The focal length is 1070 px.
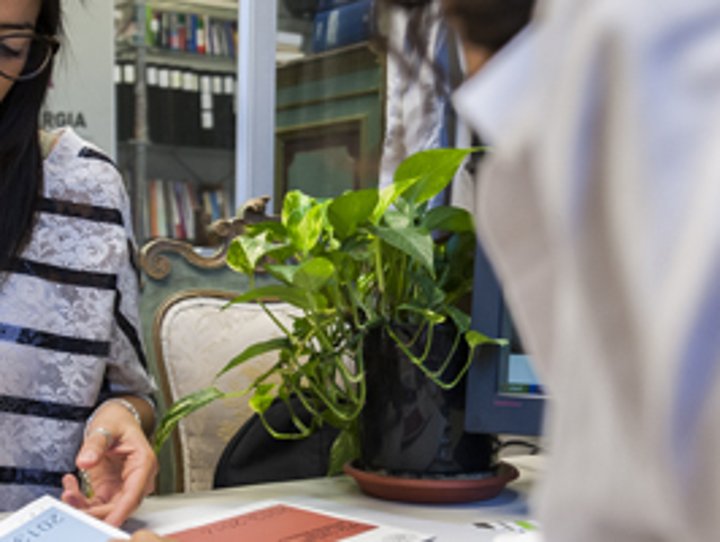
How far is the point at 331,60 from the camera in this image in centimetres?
315

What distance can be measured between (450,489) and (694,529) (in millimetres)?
1011

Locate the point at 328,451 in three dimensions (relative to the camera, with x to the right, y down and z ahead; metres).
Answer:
(-0.04, 0.24, 1.45)

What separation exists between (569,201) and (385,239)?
941mm

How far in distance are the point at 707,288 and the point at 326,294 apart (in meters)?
1.06

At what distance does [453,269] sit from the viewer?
1279 mm

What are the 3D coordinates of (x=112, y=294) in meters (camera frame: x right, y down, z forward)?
(-0.37, 0.03, 1.56)

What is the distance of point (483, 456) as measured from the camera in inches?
50.9

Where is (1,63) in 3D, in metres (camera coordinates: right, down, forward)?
(-0.48, -0.28, 1.42)

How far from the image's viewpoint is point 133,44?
3.06 meters

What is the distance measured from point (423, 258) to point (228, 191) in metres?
2.03

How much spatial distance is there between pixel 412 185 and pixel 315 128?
6.45 feet

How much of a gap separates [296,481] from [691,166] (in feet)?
4.07

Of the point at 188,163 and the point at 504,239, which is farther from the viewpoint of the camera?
the point at 188,163

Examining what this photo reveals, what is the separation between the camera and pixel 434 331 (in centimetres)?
125

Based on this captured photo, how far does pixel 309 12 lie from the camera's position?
10.4 feet

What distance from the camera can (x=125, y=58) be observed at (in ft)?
9.97

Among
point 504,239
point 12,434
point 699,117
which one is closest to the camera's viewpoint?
point 699,117

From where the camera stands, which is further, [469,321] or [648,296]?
[469,321]

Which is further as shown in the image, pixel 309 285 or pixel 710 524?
pixel 309 285

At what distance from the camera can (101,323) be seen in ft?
5.04

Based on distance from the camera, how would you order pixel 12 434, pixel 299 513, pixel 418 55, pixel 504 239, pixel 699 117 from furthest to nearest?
pixel 12 434
pixel 299 513
pixel 418 55
pixel 504 239
pixel 699 117

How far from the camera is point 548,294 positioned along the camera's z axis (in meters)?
0.38
